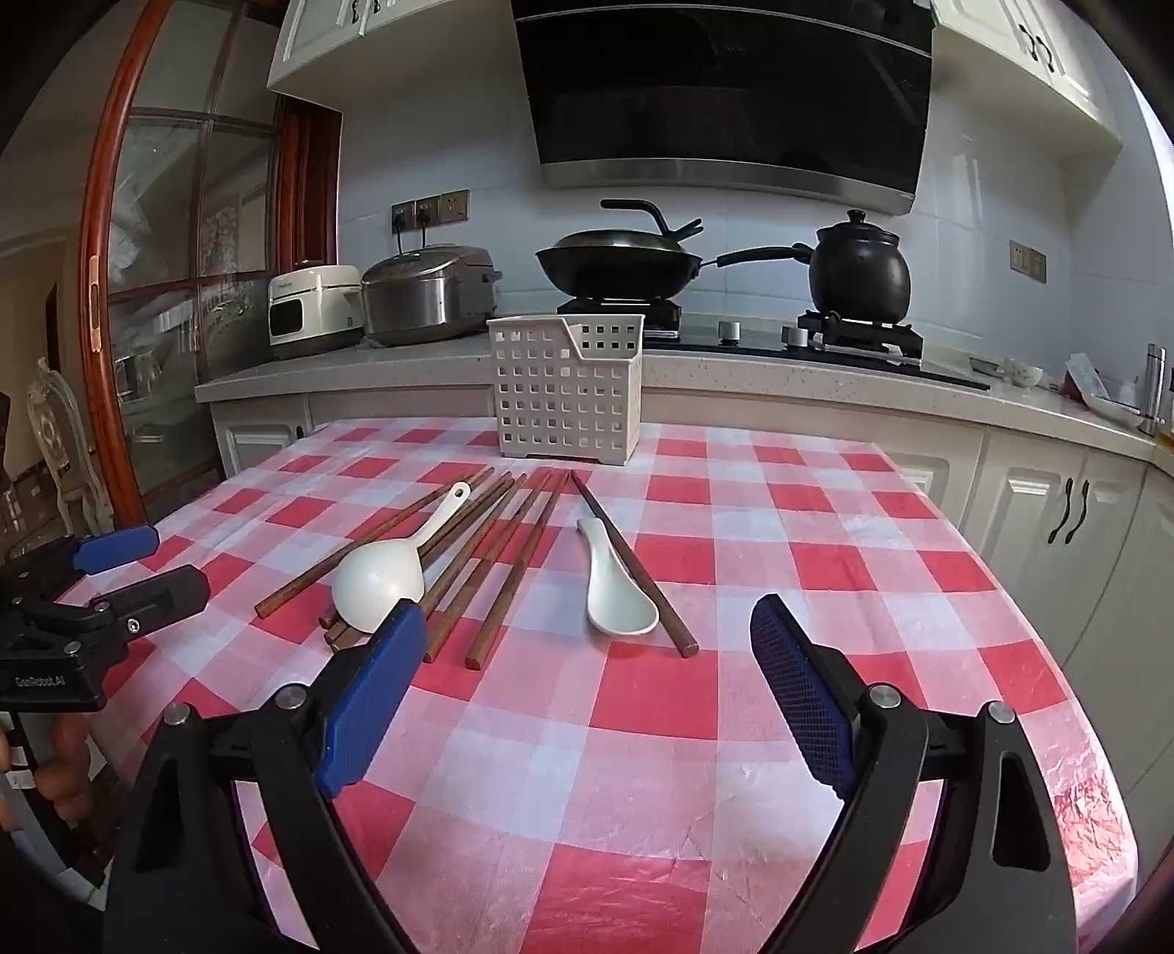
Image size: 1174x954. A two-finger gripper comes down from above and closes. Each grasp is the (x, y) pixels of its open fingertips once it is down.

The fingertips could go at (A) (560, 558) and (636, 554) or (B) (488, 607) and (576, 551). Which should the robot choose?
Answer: A

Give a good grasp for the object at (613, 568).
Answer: [[571, 584], [644, 579]]

